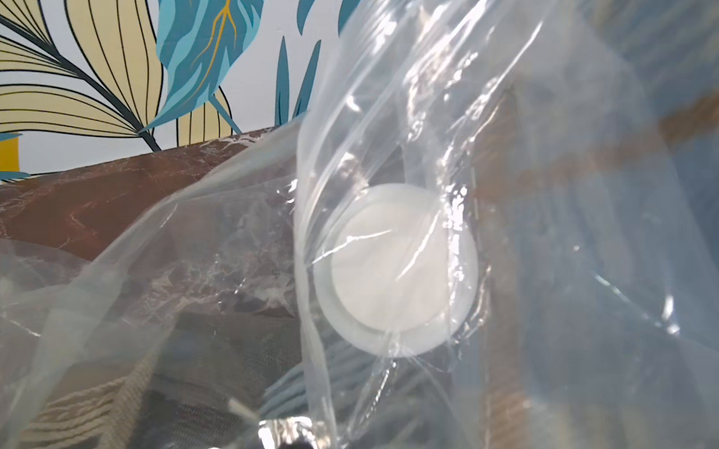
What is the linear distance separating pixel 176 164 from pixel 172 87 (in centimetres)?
9.6

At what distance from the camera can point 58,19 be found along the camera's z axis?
0.369 m

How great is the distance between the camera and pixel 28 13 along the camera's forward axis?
13.94 inches

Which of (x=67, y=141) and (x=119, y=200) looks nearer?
(x=119, y=200)

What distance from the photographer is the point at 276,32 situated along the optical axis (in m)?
0.501

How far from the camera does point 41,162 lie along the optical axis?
41.4cm

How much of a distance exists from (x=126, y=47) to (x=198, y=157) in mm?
129

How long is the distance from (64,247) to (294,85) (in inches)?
13.86

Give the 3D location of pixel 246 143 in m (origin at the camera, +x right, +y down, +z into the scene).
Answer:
(-0.148, -0.097, 0.488)

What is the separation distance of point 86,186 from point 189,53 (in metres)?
0.187

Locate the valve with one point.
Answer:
[397,279]

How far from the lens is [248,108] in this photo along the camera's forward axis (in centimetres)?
52.8

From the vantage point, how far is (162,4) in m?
0.414

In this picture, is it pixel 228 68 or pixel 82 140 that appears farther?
pixel 228 68

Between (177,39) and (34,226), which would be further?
(177,39)

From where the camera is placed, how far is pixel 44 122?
0.400 meters

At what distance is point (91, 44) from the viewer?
0.393m

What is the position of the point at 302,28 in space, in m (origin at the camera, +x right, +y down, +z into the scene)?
(-0.078, -0.243, 0.518)
